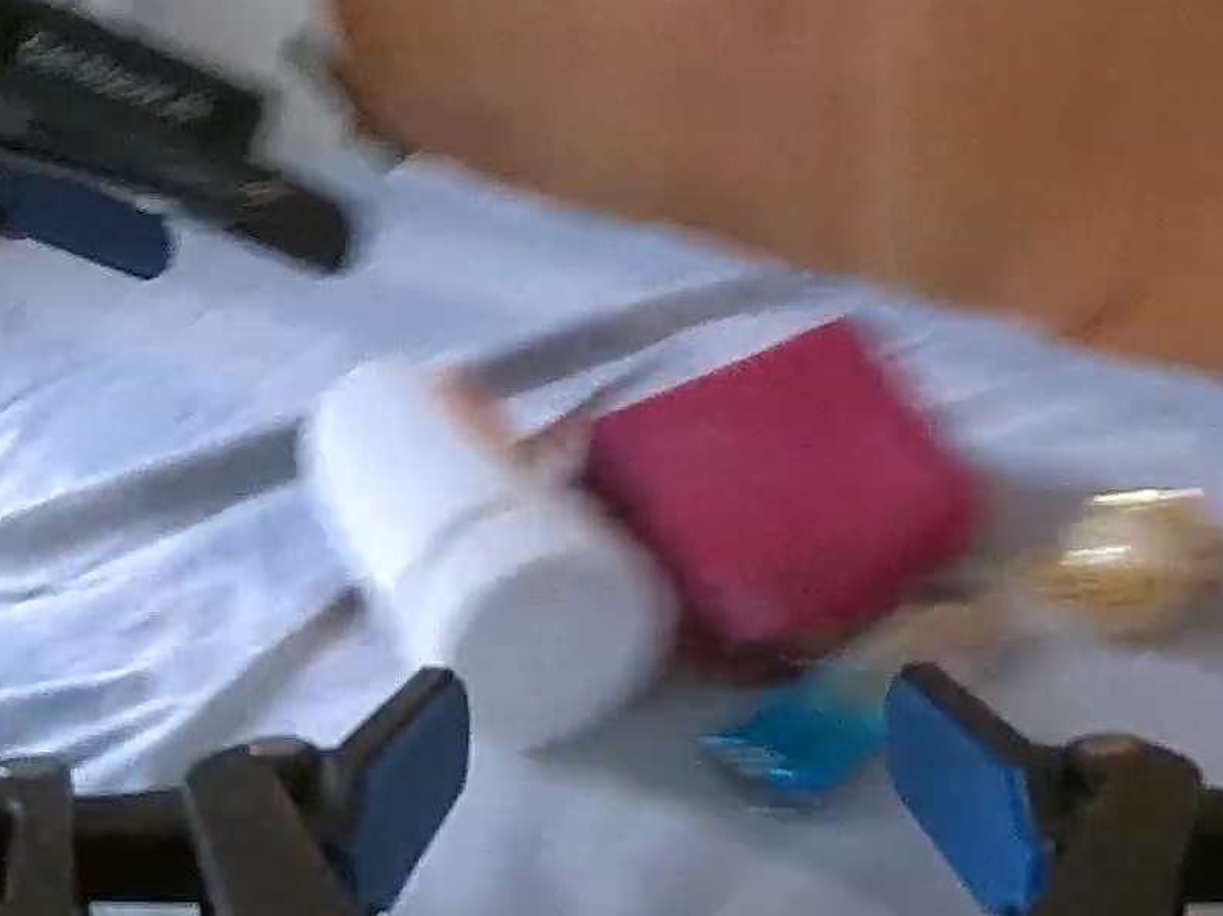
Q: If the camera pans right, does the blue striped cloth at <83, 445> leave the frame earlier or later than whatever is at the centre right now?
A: earlier
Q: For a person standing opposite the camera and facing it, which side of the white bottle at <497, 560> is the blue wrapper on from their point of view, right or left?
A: left
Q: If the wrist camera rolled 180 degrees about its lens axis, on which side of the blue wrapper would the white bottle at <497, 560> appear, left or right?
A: right
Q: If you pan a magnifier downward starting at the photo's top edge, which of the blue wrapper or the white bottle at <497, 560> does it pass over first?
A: the white bottle
